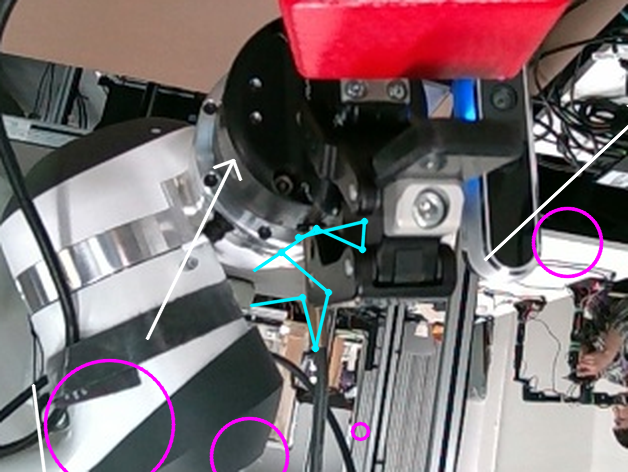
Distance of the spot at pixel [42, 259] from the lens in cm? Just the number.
35.1

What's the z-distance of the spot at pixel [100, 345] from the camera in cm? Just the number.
35.1

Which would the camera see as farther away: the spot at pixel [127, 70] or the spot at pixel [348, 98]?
spot at pixel [127, 70]

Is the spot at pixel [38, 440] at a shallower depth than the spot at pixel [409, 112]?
No.

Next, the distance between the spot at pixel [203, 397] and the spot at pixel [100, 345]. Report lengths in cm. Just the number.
5.2

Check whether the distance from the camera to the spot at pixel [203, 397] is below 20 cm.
No.

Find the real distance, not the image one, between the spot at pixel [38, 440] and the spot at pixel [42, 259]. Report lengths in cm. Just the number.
8.8

